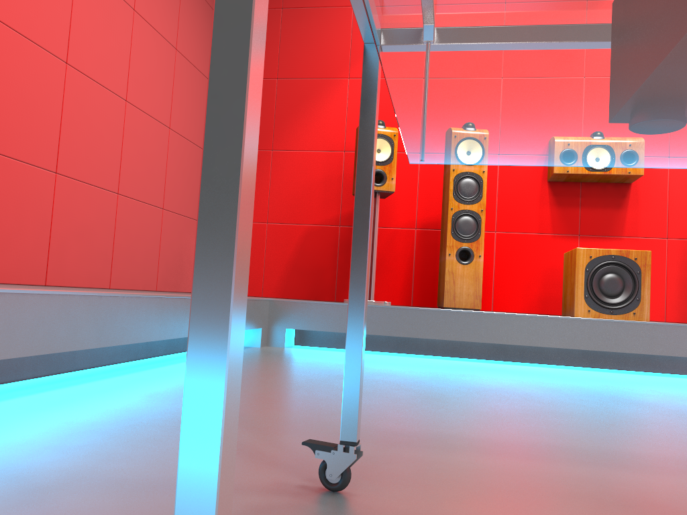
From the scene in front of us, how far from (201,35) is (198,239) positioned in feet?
13.4

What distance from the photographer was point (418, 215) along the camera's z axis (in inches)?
151

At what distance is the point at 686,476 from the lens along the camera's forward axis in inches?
41.1

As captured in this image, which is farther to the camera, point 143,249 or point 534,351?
point 143,249

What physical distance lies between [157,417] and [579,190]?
10.3ft

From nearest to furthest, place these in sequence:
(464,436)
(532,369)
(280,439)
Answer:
(280,439) → (464,436) → (532,369)

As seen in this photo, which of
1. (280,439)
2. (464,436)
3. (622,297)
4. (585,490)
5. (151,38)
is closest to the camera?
(585,490)

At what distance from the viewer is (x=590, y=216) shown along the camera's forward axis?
3652 millimetres

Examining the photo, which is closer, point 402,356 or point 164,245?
point 402,356

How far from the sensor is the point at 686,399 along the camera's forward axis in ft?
6.75

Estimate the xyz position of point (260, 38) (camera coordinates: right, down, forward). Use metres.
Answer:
(-0.05, -0.13, 0.35)

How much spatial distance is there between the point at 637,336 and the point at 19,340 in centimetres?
259

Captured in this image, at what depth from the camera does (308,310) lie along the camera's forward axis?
3.11m

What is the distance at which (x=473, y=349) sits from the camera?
3138mm

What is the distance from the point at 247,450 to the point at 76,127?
7.32 ft

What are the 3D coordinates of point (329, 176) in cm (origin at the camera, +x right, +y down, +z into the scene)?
(-9, -54, 396)

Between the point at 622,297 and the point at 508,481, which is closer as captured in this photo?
the point at 508,481

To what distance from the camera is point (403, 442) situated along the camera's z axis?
1166mm

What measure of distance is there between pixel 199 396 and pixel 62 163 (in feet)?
8.75

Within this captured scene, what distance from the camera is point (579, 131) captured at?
0.66 m

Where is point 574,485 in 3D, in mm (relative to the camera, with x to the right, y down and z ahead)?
(368, 364, 947)

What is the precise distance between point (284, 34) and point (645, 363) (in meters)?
3.04

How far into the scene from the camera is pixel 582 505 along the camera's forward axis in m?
0.85
